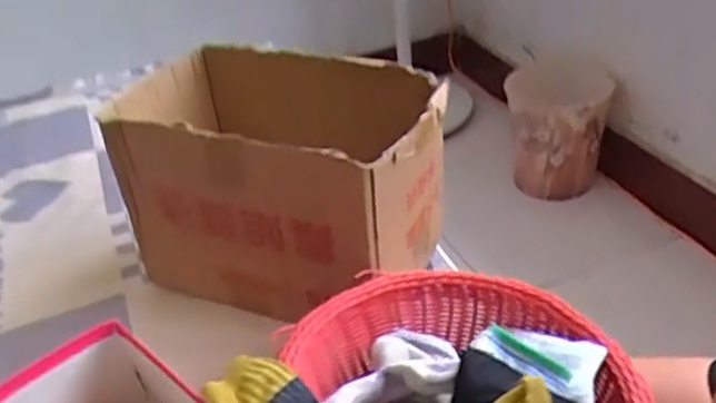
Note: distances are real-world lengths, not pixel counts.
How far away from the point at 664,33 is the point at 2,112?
4.317 ft

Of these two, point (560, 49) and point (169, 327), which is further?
point (560, 49)

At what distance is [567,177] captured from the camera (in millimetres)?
1565

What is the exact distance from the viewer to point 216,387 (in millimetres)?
530

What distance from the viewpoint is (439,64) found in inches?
83.85

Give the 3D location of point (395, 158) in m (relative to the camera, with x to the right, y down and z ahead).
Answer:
(0.032, -0.037, 0.618)

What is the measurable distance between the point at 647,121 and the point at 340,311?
3.630 ft

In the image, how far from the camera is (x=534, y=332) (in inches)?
24.36

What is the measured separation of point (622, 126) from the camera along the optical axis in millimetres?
1587

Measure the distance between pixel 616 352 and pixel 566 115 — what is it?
95.6 cm

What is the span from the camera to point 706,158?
142.1cm

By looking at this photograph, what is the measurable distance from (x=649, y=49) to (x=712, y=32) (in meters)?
0.124

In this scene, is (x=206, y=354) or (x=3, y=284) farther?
(x=3, y=284)

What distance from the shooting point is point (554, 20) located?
5.377 ft

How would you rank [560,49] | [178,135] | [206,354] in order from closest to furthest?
[178,135] < [206,354] < [560,49]

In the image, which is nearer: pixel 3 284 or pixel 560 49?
pixel 3 284

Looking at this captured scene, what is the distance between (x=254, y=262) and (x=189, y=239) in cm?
6.9

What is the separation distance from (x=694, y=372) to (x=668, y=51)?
3.314 feet

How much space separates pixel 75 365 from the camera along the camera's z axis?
596mm

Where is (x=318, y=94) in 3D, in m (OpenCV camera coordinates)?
(-0.047, -0.128, 0.848)

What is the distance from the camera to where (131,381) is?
0.638 metres

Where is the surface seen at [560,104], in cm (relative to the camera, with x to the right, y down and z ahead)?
(43.0, -20.6, 150.6)

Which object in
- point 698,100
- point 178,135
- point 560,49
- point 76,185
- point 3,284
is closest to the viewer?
point 178,135
